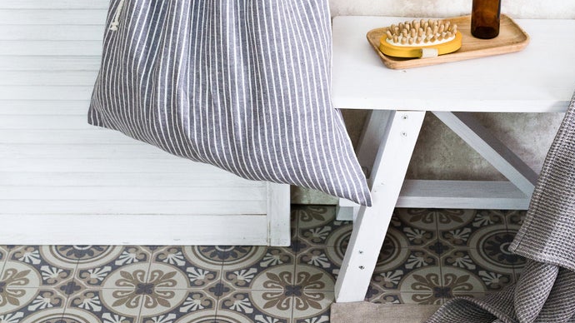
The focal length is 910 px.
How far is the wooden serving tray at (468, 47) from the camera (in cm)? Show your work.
Edges: (375, 53), (526, 31)
True span across the line of sight: about 30.2 cm
Apparent span = sqrt((526 - 375)^2 + (53 - 31)^2) = 153 px
Depth = focal length * true span / apparent span = 910 * 30.2 / 153 = 179.6 cm
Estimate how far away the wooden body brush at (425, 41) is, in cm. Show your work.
Edges: (379, 41), (462, 36)
True span across the line of sight: about 16.1 cm
Apparent span = sqrt((462 - 379)^2 + (41 - 36)^2) = 83 px
Depth = focal length * true span / apparent span = 910 * 16.1 / 83 = 176.5 cm
